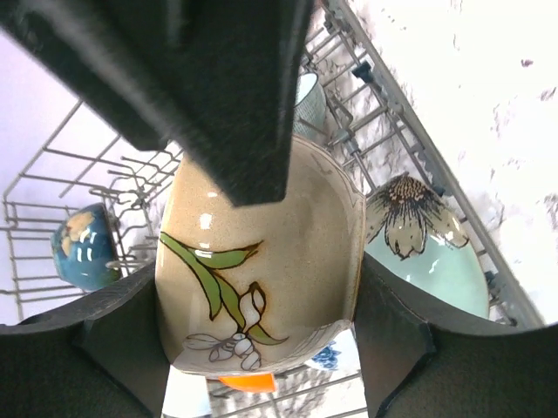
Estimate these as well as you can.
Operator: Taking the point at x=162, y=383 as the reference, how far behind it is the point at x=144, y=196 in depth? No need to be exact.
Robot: 38 cm
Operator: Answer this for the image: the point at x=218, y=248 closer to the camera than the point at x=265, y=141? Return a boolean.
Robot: false
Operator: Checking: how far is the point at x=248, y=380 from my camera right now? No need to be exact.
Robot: 29 cm
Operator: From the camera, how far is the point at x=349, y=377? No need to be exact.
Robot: 35 cm
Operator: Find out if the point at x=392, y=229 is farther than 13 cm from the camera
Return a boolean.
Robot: true
